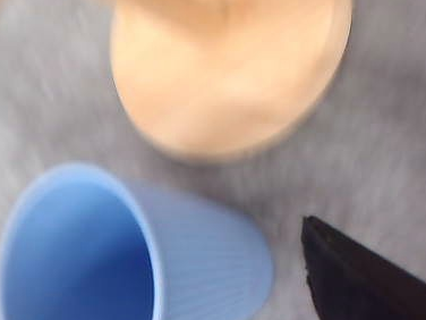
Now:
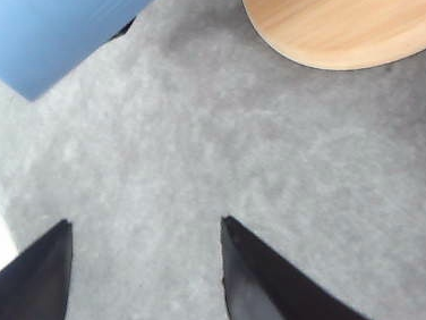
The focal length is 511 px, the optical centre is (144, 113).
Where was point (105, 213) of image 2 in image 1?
hidden
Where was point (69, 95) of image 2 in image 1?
out of view
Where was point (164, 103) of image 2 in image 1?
hidden
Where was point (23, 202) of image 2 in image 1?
out of view
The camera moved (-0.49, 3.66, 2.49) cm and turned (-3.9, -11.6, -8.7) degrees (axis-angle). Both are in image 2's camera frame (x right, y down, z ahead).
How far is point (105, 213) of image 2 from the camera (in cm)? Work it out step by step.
Match in image 1: hidden, so can't triangulate
Estimated depth ≈ 35.8 cm
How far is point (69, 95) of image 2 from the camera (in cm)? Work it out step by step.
Match in image 1: out of view, so can't triangulate
Estimated depth ≈ 43.3 cm
